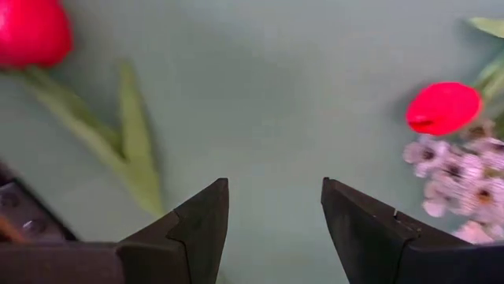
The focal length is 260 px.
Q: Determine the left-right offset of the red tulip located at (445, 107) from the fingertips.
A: 11 cm to the right
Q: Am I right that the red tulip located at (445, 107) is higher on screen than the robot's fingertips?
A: yep
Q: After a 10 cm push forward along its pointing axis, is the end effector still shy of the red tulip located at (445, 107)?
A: nope
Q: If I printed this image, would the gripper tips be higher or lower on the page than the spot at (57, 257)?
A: higher
